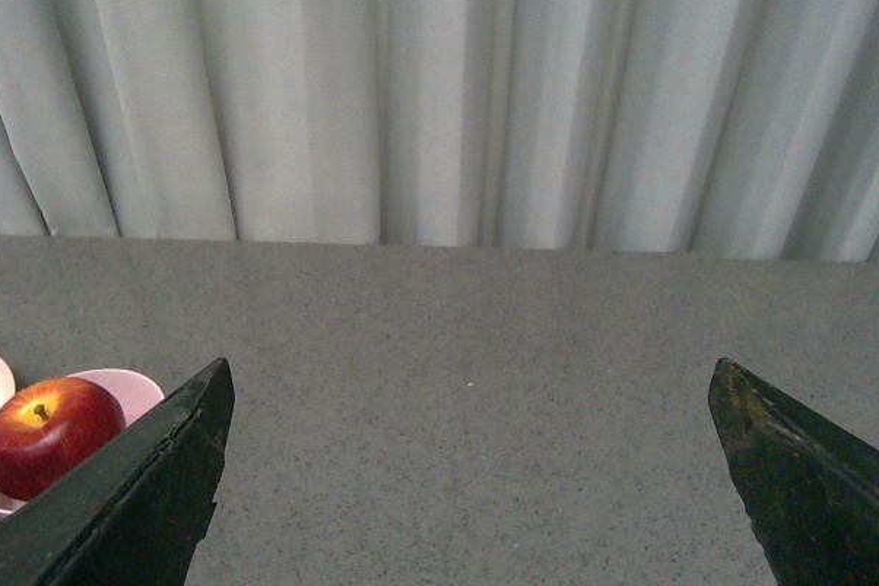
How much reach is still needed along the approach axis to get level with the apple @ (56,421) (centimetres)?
17.4
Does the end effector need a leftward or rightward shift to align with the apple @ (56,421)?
left
